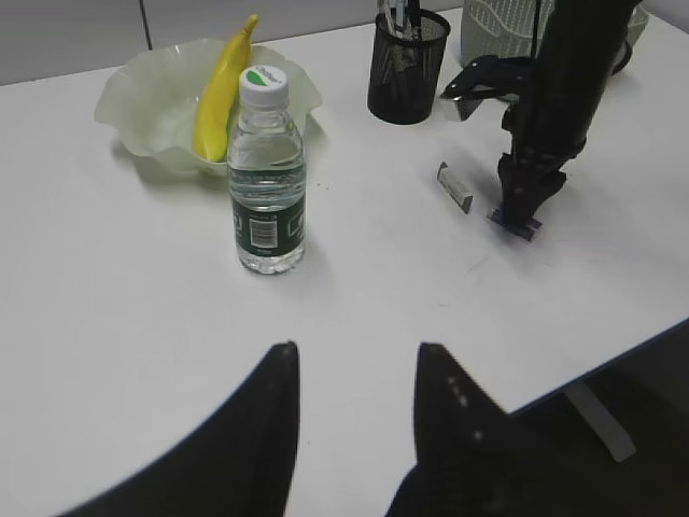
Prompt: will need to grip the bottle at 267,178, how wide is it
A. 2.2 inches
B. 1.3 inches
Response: A.

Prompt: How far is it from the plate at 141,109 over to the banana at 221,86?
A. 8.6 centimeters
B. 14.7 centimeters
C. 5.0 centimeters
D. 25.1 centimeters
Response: A.

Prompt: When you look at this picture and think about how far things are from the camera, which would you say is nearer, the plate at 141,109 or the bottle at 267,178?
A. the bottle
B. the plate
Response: A.

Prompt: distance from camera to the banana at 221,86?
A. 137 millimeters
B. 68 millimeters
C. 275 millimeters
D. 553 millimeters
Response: D.

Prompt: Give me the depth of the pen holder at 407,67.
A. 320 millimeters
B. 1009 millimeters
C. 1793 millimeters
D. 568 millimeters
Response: D.

